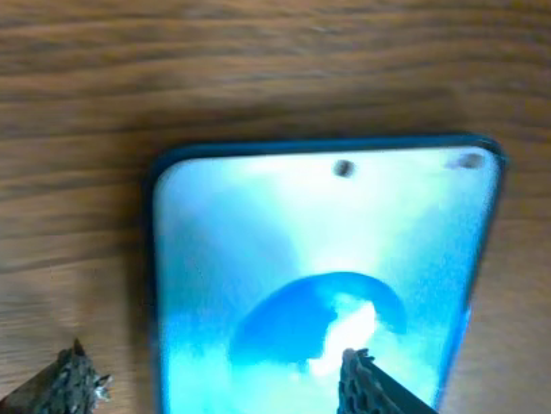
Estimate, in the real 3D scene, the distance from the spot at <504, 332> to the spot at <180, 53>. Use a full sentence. Going straight from the spot at <504, 332> to the spot at <180, 53> covers 123 mm.
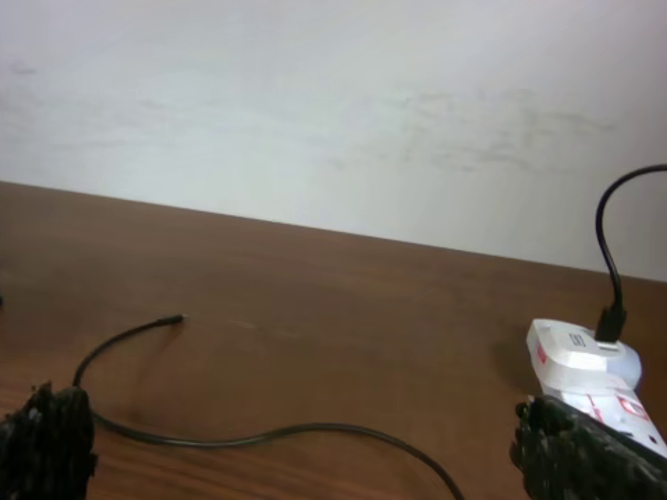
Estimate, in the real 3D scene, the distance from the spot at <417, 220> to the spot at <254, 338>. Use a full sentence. Going straight from the spot at <417, 220> to the spot at <254, 338> covers 309 mm.
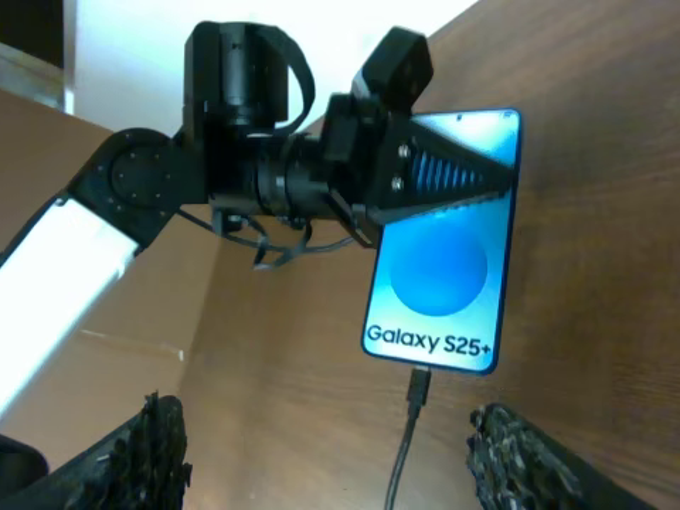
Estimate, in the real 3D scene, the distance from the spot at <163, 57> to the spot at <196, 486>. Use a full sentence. Going straight from the spot at <163, 57> to the spot at <196, 486> covers 662 mm.
